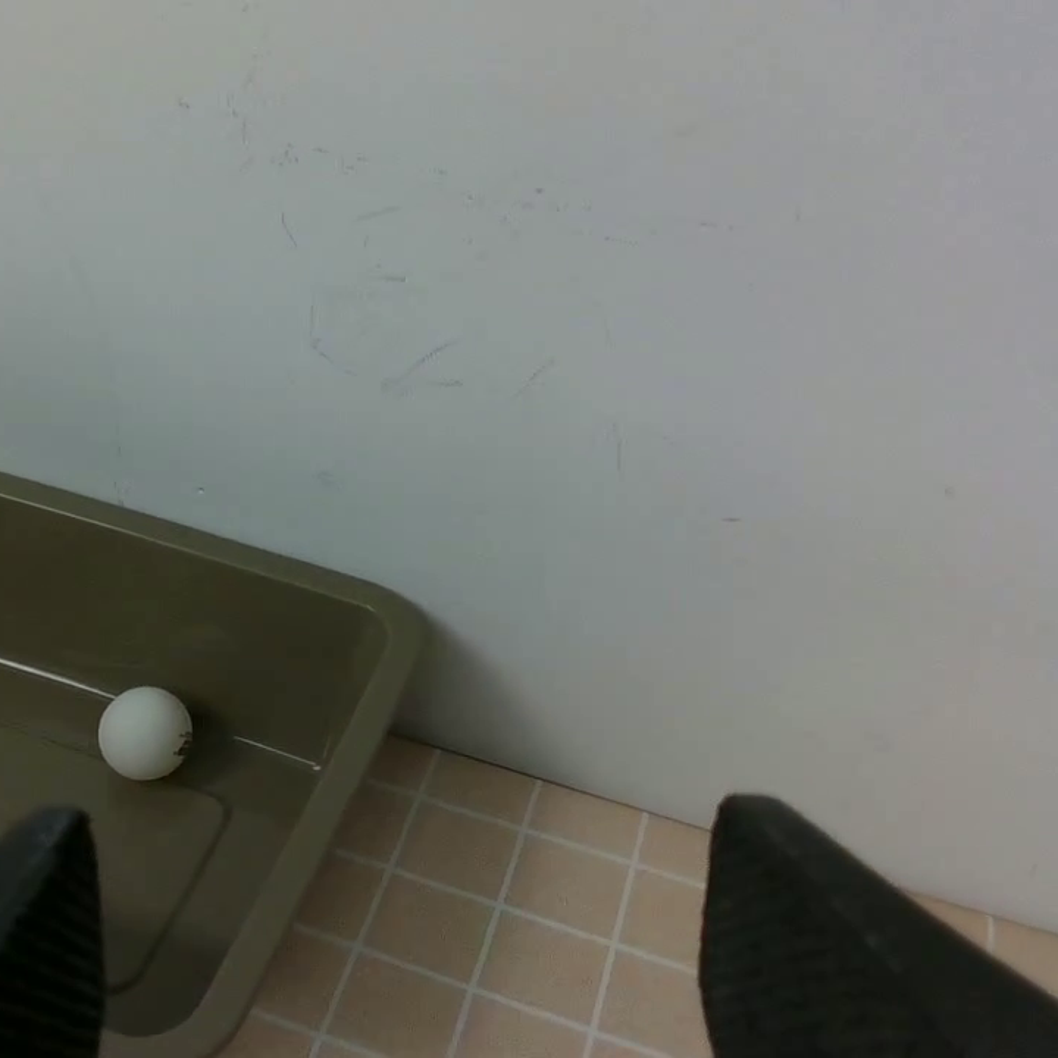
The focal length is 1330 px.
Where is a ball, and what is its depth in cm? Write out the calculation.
Pixel: (147, 717)
Opposite edges: (111, 767), (179, 699)
Apparent size = √((179 − 111)² + (767 − 699)²) = 96 px
Real size ≈ 4.0 cm
Distance from the camera = focal length × real size / apparent size = 1330 × 4.0 / 96 = 55.4 cm
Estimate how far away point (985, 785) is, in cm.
52.0
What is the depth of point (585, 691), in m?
0.56
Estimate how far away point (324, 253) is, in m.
0.47
